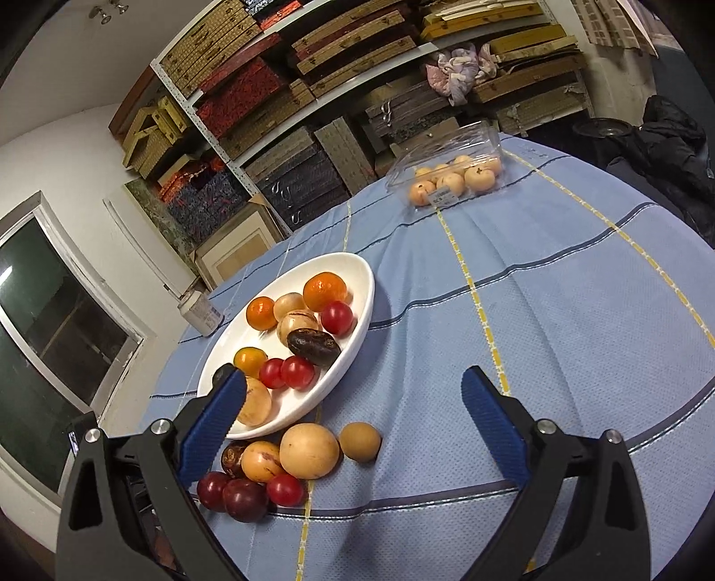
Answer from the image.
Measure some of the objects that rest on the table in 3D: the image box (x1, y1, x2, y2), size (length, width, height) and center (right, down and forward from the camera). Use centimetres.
1. brown round fruit: [339, 422, 382, 463], [2.6, 2.2, 2.2], [0.5, 10.3, 16.4] cm
2. brown round fruit: [280, 423, 340, 480], [4.3, 3.2, 3.2], [-3.1, 11.8, 16.9] cm

